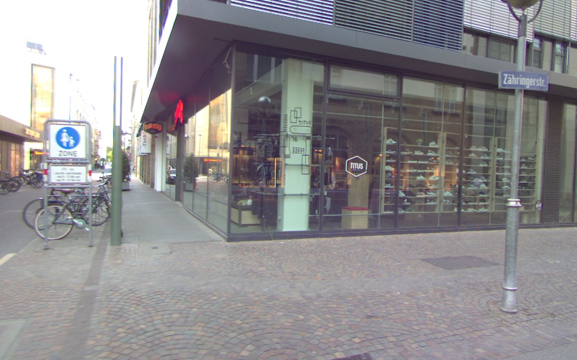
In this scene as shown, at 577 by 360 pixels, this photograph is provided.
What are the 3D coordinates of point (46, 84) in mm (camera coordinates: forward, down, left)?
(59677, -14758, 39028)

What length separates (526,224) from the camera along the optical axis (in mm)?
11077

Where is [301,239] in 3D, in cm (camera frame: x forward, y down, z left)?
(774, 118, -26)

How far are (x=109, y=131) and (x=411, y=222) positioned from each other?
7.15m

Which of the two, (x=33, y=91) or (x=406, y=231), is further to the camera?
(x=33, y=91)

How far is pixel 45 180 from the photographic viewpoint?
20.8 ft

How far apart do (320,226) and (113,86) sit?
4.96 meters

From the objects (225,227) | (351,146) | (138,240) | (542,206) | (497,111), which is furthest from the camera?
(351,146)

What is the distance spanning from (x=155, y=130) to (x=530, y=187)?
1640 centimetres

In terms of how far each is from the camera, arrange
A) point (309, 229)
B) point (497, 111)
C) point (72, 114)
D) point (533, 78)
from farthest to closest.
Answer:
point (72, 114)
point (497, 111)
point (309, 229)
point (533, 78)

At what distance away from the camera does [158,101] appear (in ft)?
49.3

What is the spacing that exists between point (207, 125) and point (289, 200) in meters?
2.66

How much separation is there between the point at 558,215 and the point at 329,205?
7567 millimetres

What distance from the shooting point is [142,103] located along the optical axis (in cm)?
1612

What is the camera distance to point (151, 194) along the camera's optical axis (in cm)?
1769

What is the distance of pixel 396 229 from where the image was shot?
9.06 m

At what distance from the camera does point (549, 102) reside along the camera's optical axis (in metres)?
11.3

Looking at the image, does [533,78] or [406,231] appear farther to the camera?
[406,231]

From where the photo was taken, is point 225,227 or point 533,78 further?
point 225,227

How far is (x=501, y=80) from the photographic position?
162 inches

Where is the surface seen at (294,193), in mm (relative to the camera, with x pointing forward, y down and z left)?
(8437, 291, -125)

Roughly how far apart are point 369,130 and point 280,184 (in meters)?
10.5

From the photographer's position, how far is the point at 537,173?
37.3ft
